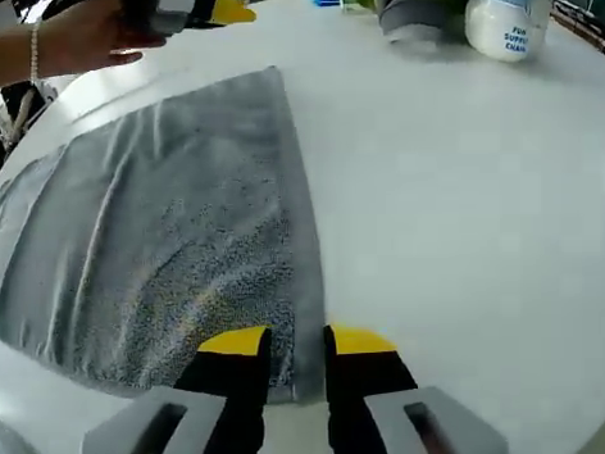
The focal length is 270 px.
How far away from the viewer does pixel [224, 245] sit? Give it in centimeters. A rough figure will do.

Maybe 16 centimeters.

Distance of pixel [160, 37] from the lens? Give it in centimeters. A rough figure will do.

20 centimeters from the camera.

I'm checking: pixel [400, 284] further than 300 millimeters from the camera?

No

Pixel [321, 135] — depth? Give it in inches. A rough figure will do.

It's roughly 8 inches from the lens.

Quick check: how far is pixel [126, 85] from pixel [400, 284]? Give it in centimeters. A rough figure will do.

The distance is about 58 centimeters.

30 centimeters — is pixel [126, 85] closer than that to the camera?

No

